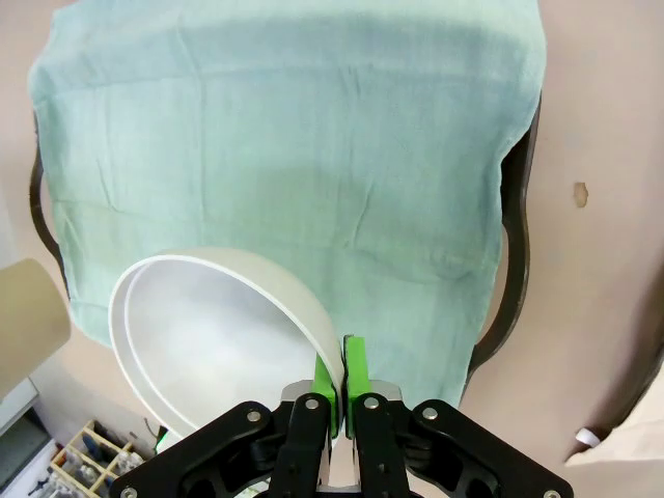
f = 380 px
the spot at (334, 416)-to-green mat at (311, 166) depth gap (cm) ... 10.8
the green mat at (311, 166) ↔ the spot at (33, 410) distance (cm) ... 533.3
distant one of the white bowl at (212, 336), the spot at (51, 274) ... spot at (51, 274)
